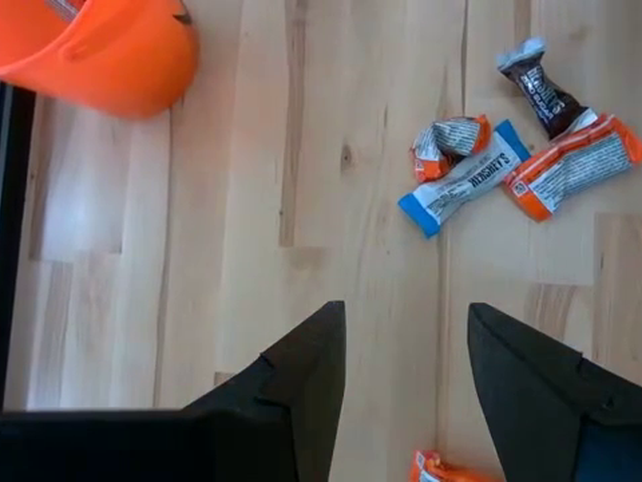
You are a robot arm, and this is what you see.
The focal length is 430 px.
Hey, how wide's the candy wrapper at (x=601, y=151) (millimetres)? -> 35mm
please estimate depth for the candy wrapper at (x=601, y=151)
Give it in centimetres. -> 27.4cm
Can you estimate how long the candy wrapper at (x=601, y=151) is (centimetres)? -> 8.3cm
